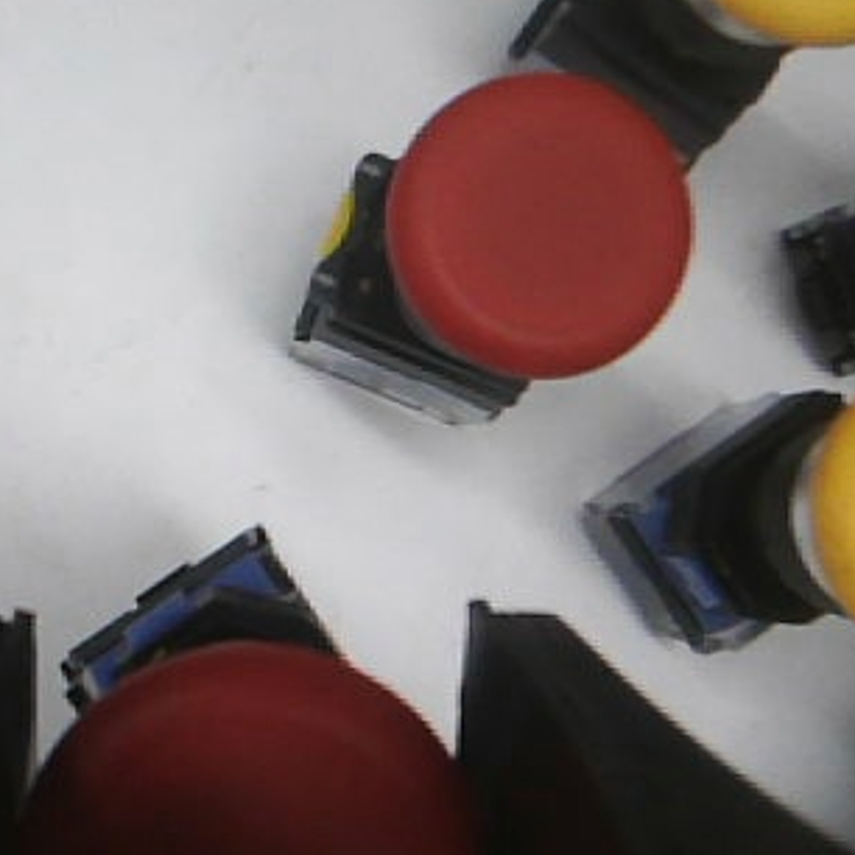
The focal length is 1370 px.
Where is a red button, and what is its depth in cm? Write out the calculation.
Pixel: (537, 208)
Opposite edges: (386, 224), (688, 224)
Apparent span = 688 - 386 = 302 px
Real span ≈ 3.7 cm
Distance = focal length * real span / apparent span = 1370 * 3.7 / 302 = 16.8 cm
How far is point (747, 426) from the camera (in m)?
0.220
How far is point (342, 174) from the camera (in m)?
0.243
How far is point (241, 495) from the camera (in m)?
0.236
